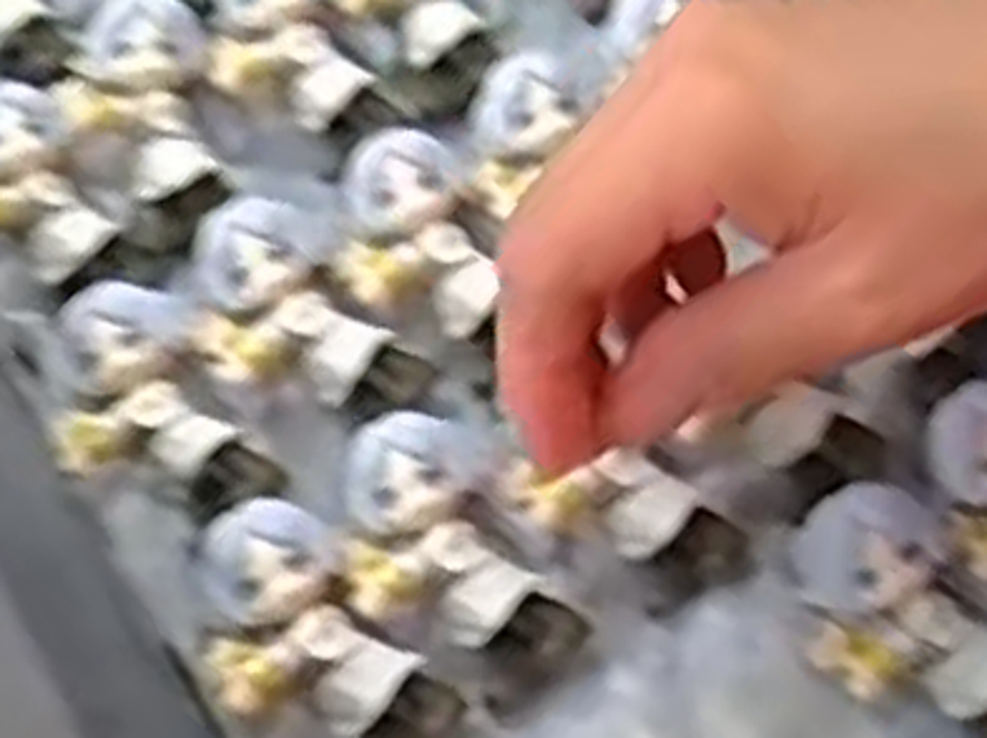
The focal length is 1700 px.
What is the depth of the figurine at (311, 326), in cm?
38.5
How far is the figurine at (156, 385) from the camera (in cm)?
37.5
